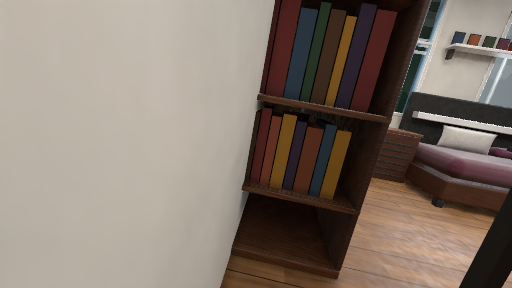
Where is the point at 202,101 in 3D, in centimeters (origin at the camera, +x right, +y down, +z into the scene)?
(-6.3, -5.0, 24.2)

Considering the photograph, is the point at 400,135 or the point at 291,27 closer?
the point at 291,27

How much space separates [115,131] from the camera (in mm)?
118

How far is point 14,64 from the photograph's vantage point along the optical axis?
2.69 inches

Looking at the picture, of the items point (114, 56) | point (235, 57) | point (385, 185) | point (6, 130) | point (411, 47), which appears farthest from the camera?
point (385, 185)

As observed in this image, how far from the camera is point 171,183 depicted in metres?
0.203

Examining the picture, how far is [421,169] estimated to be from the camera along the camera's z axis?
7.480 ft

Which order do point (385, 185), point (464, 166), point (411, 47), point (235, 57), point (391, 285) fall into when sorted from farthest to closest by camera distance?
1. point (385, 185)
2. point (464, 166)
3. point (391, 285)
4. point (411, 47)
5. point (235, 57)

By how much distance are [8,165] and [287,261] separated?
3.516 ft

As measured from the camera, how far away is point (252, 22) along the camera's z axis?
438mm

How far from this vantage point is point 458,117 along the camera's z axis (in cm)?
267.8

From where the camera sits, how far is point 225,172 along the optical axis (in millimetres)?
467

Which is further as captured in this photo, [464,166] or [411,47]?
[464,166]

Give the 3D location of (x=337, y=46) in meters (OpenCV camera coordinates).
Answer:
(0.312, -0.373, 0.780)

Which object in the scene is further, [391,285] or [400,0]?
[391,285]

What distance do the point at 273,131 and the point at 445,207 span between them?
2278mm

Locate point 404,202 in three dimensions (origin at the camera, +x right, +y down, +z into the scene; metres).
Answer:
(1.450, 0.571, 1.993)

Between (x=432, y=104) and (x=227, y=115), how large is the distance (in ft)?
10.940

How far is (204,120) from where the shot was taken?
0.262 metres

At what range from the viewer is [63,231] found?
0.321ft

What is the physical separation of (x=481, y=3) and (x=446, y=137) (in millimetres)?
1679

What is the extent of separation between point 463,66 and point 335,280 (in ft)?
10.845

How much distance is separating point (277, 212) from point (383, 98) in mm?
901
